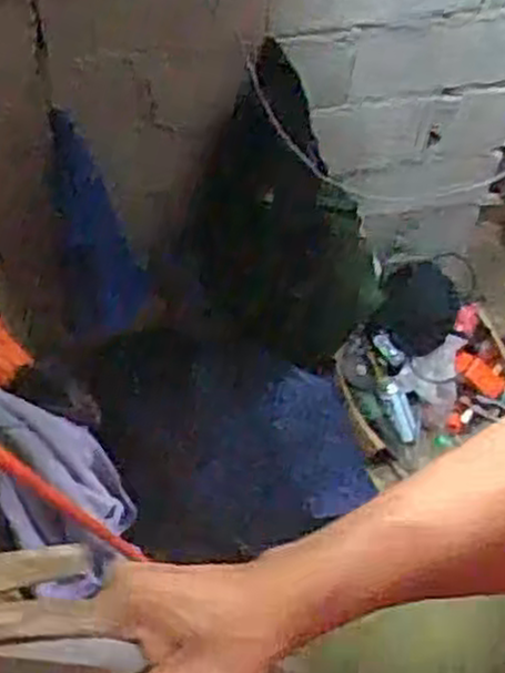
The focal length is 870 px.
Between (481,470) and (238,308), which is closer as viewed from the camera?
(481,470)

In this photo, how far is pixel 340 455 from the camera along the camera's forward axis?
7.118 ft

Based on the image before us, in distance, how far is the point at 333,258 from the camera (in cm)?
201.9

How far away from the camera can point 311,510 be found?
2257 mm

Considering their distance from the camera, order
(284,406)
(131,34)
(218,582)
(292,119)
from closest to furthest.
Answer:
(218,582)
(131,34)
(292,119)
(284,406)

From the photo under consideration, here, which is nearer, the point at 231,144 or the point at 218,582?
the point at 218,582

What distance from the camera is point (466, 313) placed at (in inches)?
84.81

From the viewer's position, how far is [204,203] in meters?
1.781

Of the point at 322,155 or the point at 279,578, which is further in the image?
the point at 322,155

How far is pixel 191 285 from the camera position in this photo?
197.4 cm

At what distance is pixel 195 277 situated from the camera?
1949 mm

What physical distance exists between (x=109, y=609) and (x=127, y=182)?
1.417 meters

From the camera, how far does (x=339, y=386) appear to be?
7.006 ft

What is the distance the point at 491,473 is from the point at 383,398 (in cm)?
169.0

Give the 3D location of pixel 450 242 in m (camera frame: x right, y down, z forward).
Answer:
(0.470, -0.225, 2.085)

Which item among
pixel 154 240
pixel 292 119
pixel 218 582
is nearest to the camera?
pixel 218 582

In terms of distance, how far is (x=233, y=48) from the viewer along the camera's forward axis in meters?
1.470

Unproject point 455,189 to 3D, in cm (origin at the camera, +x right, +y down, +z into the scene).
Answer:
(44.9, -32.8, 193.8)

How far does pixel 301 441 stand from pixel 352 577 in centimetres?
175.3

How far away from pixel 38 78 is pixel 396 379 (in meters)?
1.122

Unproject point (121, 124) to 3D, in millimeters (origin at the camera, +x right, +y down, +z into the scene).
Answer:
(-244, -395, 1600)

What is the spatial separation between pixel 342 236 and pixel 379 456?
56.5 cm

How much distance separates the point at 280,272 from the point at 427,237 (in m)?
0.358
